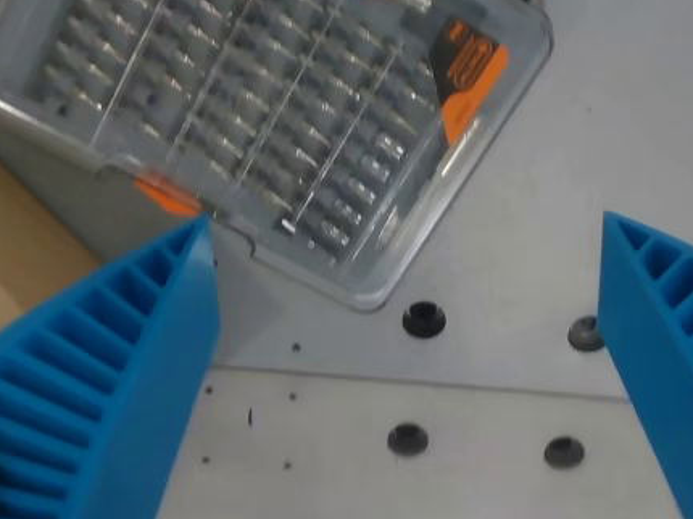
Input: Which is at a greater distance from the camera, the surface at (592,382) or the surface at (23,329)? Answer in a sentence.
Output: The surface at (592,382), it's more distant.
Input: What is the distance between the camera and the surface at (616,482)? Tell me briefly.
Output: Maybe 44.1 cm.
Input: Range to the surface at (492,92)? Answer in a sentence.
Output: Its depth is about 33.7 cm.
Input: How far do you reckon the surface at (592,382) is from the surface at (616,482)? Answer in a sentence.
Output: I'd say 5.6 cm.
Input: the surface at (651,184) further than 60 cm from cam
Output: no
